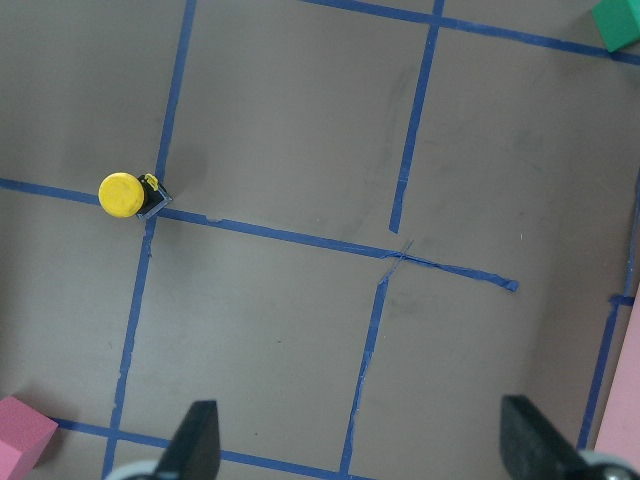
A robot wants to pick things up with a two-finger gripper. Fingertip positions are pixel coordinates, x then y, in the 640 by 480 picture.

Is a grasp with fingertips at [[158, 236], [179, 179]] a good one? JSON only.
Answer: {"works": false, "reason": "slips"}

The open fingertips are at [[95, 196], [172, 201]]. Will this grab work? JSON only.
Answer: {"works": true}

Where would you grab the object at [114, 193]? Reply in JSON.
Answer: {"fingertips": [[131, 228], [137, 163]]}

